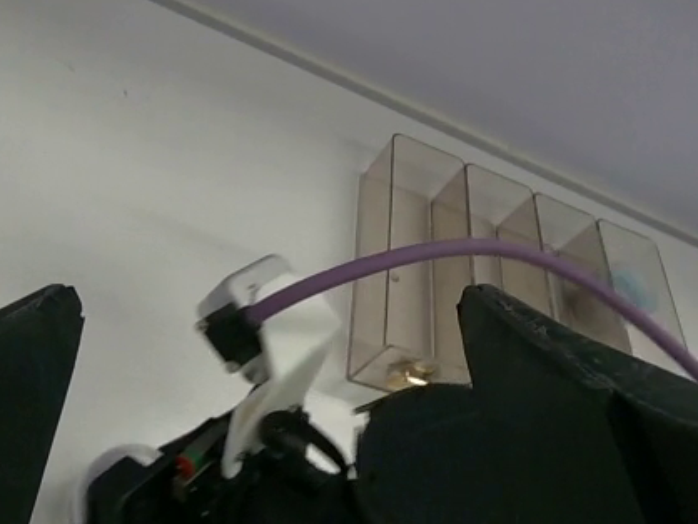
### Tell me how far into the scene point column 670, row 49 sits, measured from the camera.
Around 67.9 centimetres.

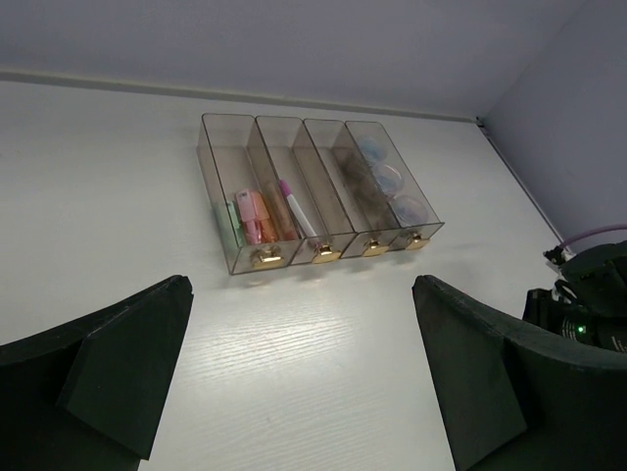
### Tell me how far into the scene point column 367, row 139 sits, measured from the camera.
Around 63.6 centimetres.

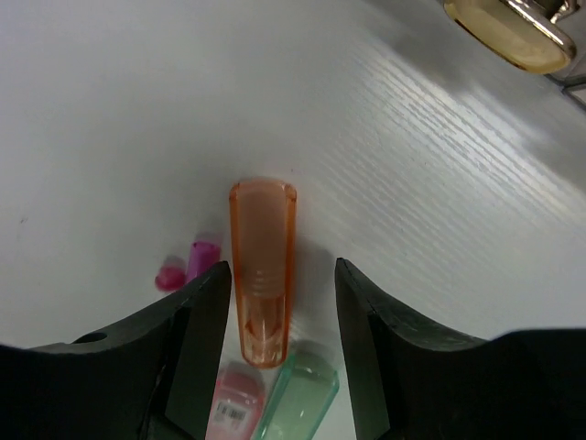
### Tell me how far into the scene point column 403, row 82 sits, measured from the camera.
Around 14.1 centimetres.

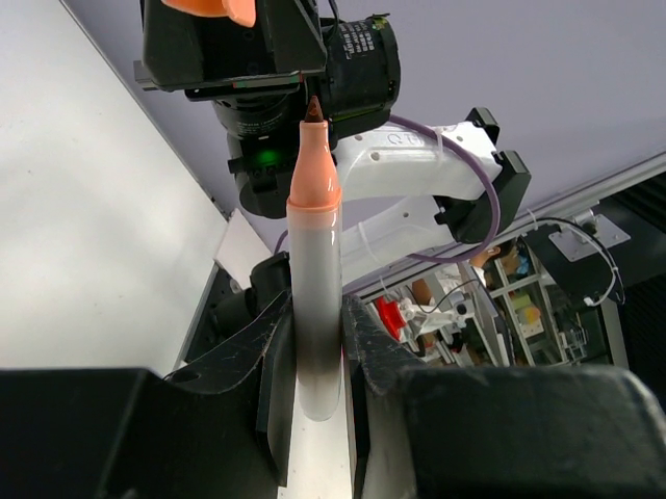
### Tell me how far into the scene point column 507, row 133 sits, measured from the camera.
Around 73.6 centimetres.

